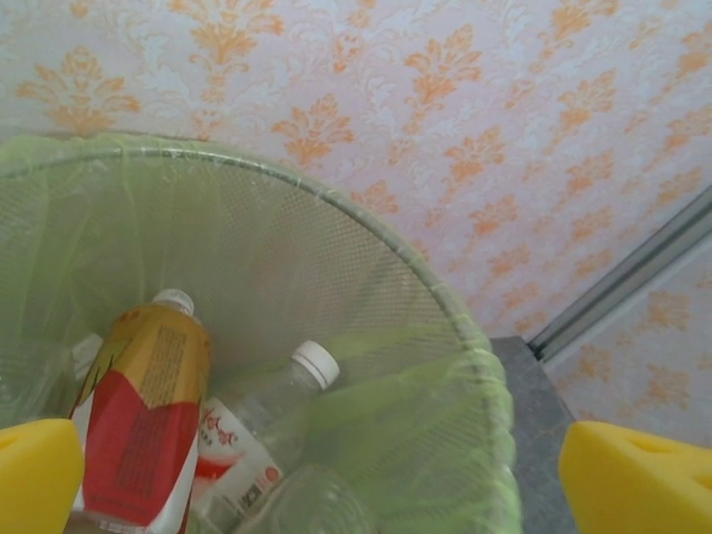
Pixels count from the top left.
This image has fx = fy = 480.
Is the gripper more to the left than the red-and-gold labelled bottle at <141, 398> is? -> no
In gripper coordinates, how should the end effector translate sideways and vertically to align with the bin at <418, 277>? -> right by 5.4 cm, down by 5.1 cm
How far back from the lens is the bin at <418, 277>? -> 26.8 cm
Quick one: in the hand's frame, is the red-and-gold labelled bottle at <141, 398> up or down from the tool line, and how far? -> down by 9.0 cm
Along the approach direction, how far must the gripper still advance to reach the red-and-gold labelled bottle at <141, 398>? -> 11.2 cm
